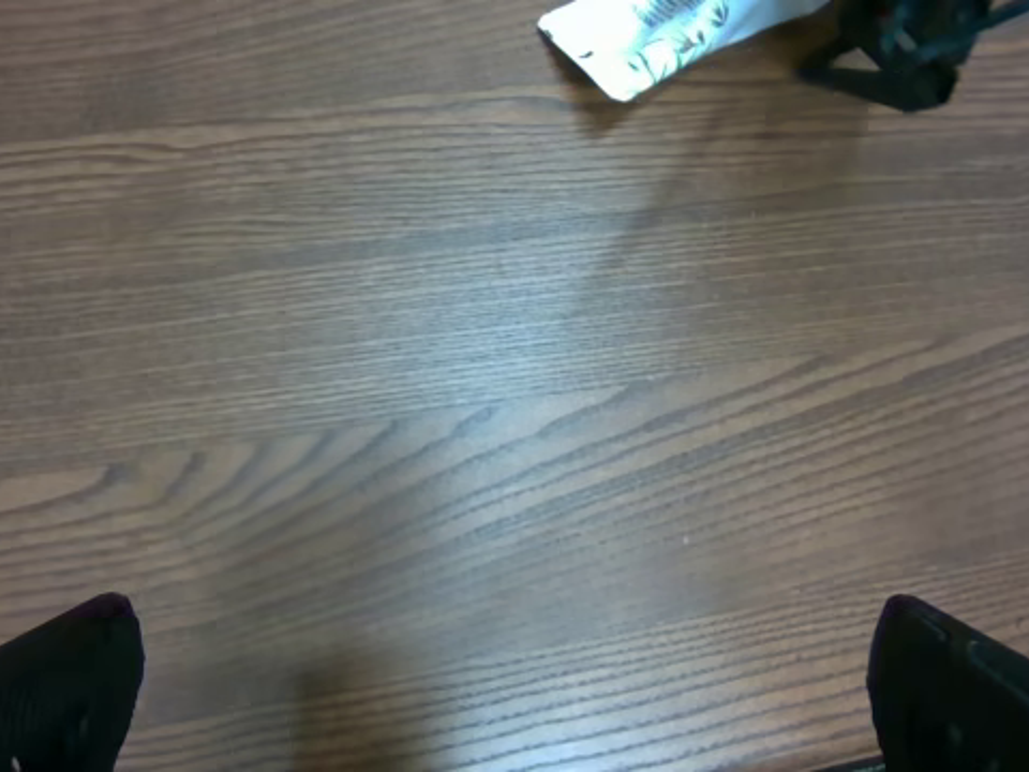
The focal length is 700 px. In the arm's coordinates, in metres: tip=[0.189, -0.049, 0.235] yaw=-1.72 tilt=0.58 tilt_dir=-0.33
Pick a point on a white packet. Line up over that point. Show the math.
White packet: pixel (631, 41)
Going straight down, the gripper lands at: (430, 515)
Offset right in the image ≈ 0.096 m
Offset up in the image ≈ 0.242 m
Image right, in the arm's axes = (cos(yaw), sin(yaw)) = (cos(-1.72), sin(-1.72)) = (-0.149, -0.989)
Image up, in the arm's axes = (-sin(yaw), cos(yaw)) = (0.989, -0.149)
Move = offset right * image right + offset up * image up = 0.096 * (-0.149, -0.989) + 0.242 * (0.989, -0.149) = (0.225, -0.131) m
New position = tip + move = (0.189, -0.049) + (0.225, -0.131) = (0.414, -0.180) m
Distance to move = sqrt(0.225^2 + (-0.131)^2) = 0.260 m
Lined up already (within 0.02 m)? 0.260 >= 0.02, so no
